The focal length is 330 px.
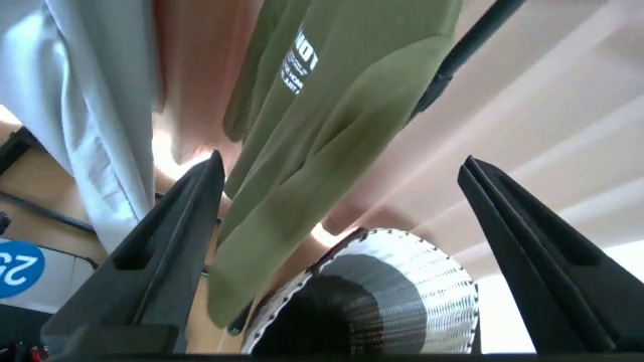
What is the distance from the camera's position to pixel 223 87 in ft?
2.381

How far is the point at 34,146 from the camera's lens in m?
0.851

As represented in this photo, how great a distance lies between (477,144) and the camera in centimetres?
70.9

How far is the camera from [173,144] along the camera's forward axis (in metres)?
0.924

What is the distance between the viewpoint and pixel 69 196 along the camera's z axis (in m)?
0.851

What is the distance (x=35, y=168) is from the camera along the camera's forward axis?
83.3 cm

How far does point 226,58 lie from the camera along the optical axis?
648 mm
